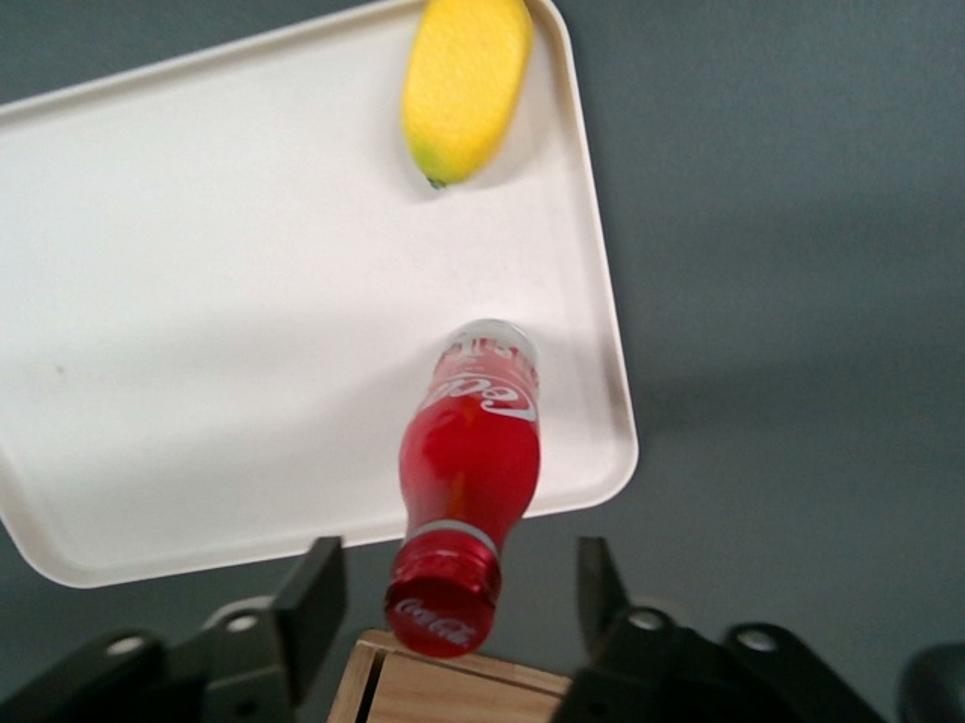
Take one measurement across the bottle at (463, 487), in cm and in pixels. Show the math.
Actual size ≈ 4.3 cm
Opposite edges: (401, 481), (533, 495)
Size in the image = √((533 - 401)² + (495 - 481)²) = 133 px
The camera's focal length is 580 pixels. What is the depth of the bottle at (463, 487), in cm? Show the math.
Depth = focal length × actual size / size in the image = 580 × 4.3 / 133 = 18.8 cm
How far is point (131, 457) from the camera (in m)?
0.333
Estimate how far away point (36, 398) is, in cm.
32.4
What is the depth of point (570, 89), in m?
0.265
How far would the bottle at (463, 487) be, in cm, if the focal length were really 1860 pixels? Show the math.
Depth = focal length × actual size / size in the image = 1860 × 4.3 / 133 = 60.1 cm
